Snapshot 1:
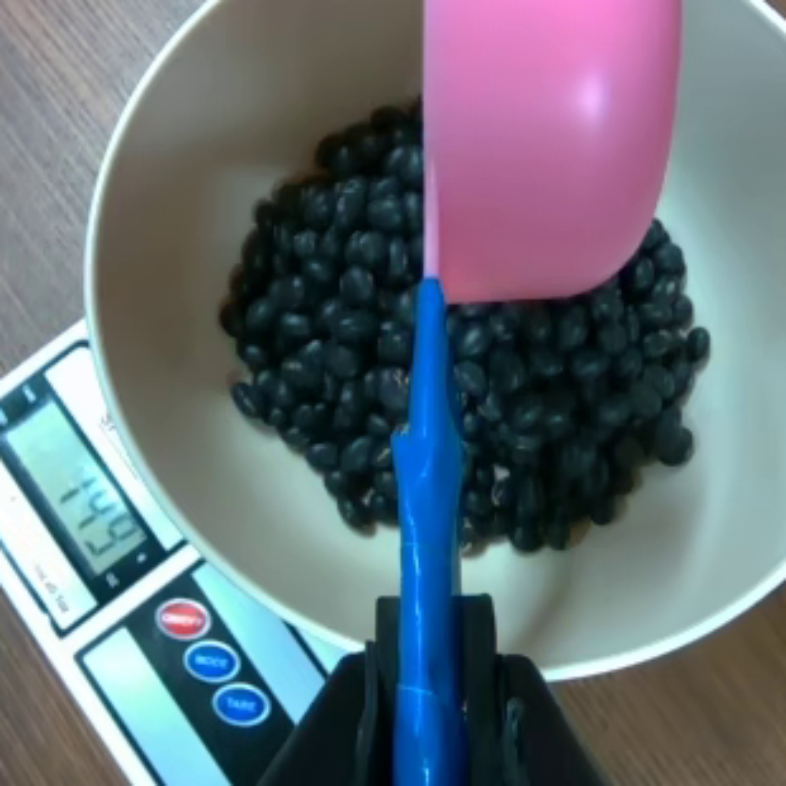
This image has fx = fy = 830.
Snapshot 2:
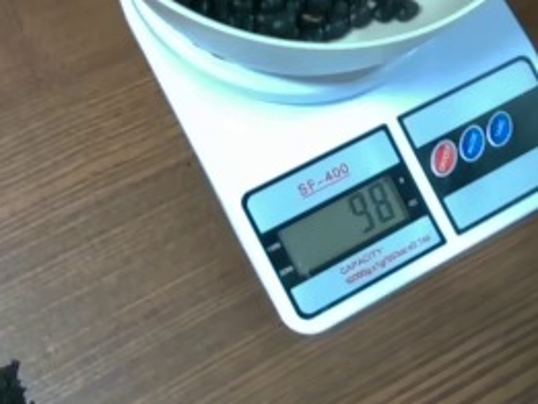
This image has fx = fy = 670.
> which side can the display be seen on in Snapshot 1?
Left
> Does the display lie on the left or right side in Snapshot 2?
Right
